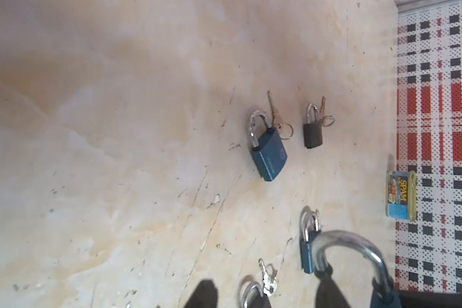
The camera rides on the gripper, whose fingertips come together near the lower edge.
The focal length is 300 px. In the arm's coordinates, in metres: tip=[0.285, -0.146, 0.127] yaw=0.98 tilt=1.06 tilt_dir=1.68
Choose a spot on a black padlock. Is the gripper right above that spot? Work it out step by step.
Black padlock: at (313, 140)
Going straight down, the gripper lands at: (86, 247)
Error right in the picture ≈ 0.249 m
Error up in the picture ≈ 0.072 m
Picture right, in the arm's axes = (cos(yaw), sin(yaw)) = (cos(0.98), sin(0.98)) = (0.557, 0.830)
Picture up, in the arm's axes = (-sin(yaw), cos(yaw)) = (-0.830, 0.557)
Move = error right * picture right + error up * picture up = 0.249 * (0.557, 0.830) + 0.072 * (-0.830, 0.557) = (0.079, 0.247) m
Goal = tip + move = (0.285, -0.146) + (0.079, 0.247) = (0.364, 0.101) m
Length of the move = sqrt(0.079^2 + 0.247^2) = 0.259 m
Lined up (within 0.02 m)? 0.259 >= 0.02, so no
